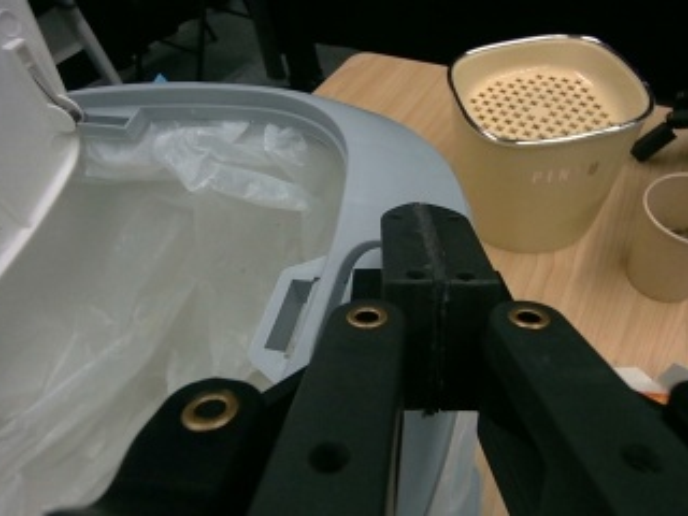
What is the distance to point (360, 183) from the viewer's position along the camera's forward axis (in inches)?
5.08

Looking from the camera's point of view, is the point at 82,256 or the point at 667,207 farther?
the point at 667,207

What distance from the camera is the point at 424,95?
58.2 centimetres

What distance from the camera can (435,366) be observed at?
0.281 feet

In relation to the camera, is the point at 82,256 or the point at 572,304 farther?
the point at 572,304

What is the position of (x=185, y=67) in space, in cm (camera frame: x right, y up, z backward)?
(-71.4, 87.1, -220.4)

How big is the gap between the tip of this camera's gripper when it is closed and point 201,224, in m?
0.13

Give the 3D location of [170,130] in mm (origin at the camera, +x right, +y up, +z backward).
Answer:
(-68, 51, -192)

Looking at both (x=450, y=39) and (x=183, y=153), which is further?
(x=450, y=39)

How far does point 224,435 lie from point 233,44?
241.7cm

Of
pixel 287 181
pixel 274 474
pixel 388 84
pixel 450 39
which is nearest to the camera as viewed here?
pixel 274 474

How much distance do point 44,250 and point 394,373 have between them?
0.18m

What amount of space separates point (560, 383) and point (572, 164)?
1.002ft

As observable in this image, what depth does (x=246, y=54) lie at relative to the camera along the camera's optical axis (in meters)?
2.12

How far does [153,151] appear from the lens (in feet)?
0.64

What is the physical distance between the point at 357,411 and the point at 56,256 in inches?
7.46

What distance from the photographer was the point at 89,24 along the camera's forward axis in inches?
75.53

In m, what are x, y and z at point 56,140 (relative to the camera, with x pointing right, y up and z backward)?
(-0.112, 0.046, -0.194)

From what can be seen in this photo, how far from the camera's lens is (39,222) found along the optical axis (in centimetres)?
18.5

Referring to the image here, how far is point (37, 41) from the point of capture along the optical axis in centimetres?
18.5

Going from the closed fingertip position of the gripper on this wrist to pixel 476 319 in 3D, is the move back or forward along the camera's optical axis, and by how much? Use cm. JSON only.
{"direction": "back", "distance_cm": 2.4}

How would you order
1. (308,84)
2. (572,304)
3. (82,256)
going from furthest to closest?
(308,84), (572,304), (82,256)

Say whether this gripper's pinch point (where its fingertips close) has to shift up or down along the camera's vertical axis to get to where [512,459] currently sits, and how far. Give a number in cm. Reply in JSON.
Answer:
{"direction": "down", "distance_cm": 3.7}

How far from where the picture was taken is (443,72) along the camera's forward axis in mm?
610

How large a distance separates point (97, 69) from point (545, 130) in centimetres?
210.3

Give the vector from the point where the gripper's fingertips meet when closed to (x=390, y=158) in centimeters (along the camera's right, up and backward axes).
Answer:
(-0.2, 2.5, -2.9)

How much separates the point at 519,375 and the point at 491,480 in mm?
279
